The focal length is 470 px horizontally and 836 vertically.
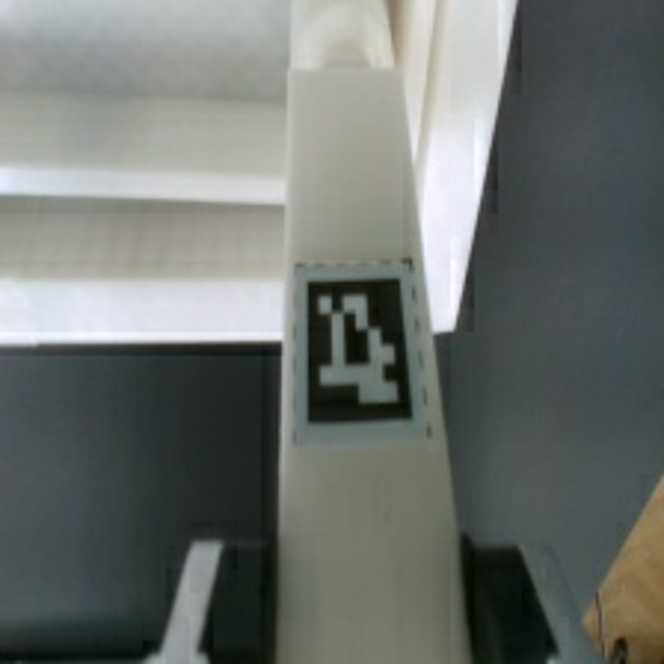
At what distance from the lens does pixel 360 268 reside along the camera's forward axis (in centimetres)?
9.0

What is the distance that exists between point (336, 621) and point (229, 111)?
0.429 feet

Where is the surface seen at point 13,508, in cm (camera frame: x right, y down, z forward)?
(-20.6, 6.5, 29.9)

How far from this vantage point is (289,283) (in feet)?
0.291

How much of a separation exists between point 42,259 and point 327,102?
0.134m

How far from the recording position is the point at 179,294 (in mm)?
180

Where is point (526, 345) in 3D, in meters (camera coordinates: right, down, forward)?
(0.098, 0.005, 0.244)

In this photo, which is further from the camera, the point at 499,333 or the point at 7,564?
the point at 7,564

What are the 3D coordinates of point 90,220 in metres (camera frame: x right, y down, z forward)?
(-0.096, -0.023, 0.183)

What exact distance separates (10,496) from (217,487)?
0.423ft

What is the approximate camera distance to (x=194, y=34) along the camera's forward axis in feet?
0.541

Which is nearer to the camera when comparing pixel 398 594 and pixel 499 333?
pixel 398 594

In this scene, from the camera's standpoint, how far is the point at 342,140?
99 mm

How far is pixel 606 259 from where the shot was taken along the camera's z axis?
219 millimetres

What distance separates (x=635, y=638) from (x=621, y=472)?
3.110 m

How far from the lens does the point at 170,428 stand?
26.7cm

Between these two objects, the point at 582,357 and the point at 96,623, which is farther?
the point at 96,623

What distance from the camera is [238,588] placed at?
7.3 cm

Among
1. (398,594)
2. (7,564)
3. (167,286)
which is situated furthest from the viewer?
(7,564)

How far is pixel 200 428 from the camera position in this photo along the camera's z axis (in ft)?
0.878

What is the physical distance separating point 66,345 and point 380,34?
0.602 ft

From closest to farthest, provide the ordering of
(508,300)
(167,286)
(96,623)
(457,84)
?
(457,84)
(167,286)
(508,300)
(96,623)

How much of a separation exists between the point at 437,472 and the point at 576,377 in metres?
0.213
